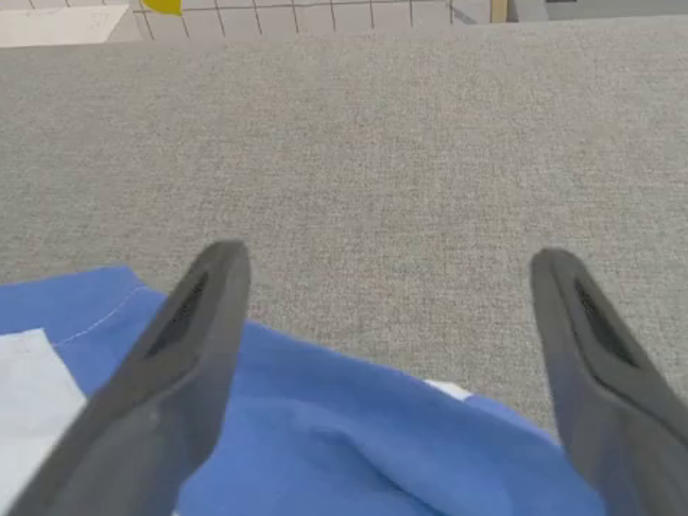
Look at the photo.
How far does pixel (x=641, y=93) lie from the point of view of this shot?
Estimated at 0.293m.

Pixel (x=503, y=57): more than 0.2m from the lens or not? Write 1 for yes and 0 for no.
1

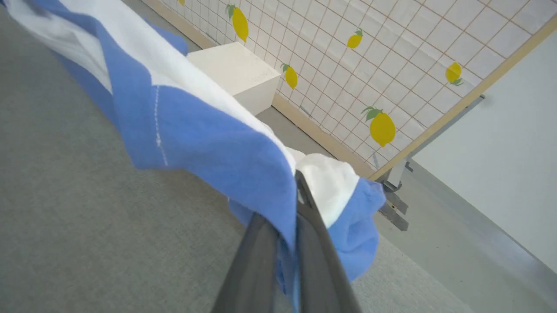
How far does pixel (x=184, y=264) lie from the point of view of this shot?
Estimated at 0.146m.

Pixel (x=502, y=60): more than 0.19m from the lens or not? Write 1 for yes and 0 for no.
1

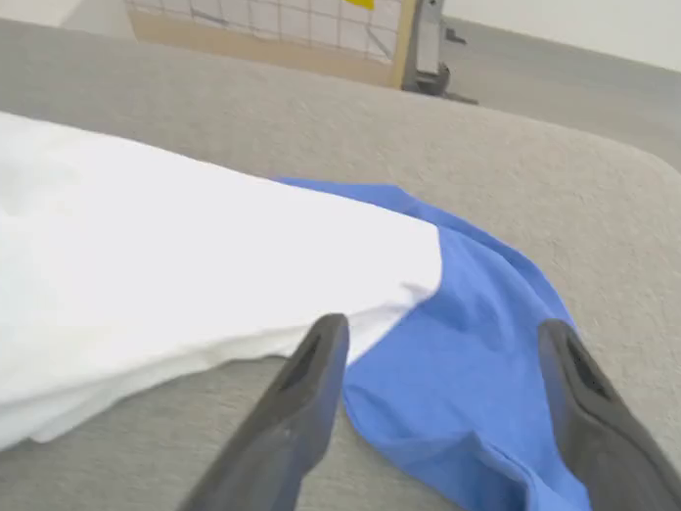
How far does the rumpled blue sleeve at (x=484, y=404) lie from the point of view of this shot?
Estimated at 0.229m.

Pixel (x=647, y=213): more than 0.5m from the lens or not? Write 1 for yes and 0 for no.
0

